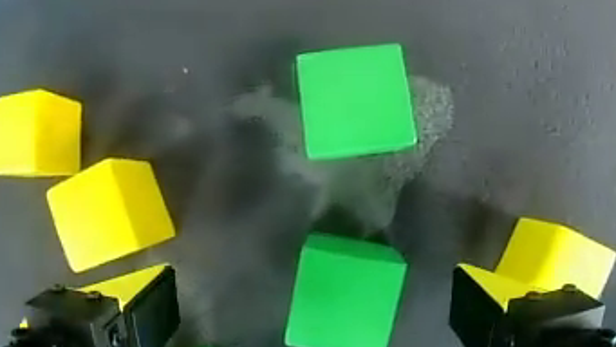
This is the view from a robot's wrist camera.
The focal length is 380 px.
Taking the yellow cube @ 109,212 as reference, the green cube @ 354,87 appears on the right side in the photo.
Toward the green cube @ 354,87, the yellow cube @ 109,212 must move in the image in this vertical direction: up.
